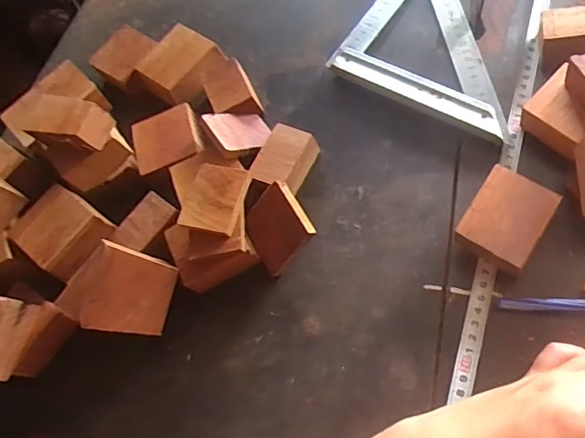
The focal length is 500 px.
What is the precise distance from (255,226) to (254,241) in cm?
1.1

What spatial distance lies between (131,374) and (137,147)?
0.649 feet

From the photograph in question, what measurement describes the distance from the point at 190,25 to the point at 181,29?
24 millimetres

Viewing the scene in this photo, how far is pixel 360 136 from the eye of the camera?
1.457 feet

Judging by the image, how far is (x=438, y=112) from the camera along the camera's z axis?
1.354ft

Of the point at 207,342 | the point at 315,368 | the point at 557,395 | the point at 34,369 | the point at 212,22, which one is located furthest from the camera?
the point at 212,22

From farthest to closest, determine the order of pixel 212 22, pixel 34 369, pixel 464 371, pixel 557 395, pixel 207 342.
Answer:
1. pixel 212 22
2. pixel 34 369
3. pixel 207 342
4. pixel 464 371
5. pixel 557 395

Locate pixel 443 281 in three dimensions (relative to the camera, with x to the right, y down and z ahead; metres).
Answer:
(0.116, 0.048, 0.372)

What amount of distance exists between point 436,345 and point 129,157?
31.6 cm

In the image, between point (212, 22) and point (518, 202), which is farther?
point (212, 22)

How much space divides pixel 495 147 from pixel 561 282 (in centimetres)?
12.3

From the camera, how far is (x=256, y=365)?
15.74 inches

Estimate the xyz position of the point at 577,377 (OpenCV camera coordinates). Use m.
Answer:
(0.163, 0.092, 0.265)

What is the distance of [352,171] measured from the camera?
0.435 m

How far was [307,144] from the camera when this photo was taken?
431mm

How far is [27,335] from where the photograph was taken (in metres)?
0.446

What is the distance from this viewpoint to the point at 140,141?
0.492 metres

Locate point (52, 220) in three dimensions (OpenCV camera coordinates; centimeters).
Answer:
(-18.3, 0.1, 44.4)

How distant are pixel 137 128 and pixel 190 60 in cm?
8.1

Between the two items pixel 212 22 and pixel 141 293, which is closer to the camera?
pixel 141 293

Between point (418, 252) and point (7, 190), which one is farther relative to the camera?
point (7, 190)

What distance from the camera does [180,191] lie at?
1.476 ft

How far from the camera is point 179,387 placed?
41.6cm
